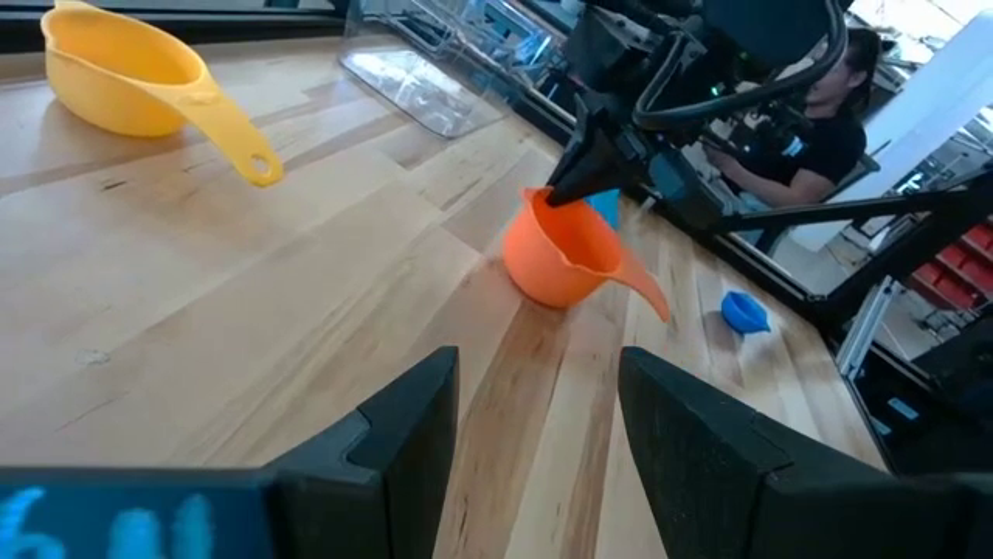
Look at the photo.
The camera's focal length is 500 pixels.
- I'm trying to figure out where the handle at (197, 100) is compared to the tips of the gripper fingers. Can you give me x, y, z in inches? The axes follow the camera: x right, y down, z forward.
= (-6.8, -4.7, 6.2)
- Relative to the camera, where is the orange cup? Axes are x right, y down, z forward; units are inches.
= (1.5, -0.8, 13.7)
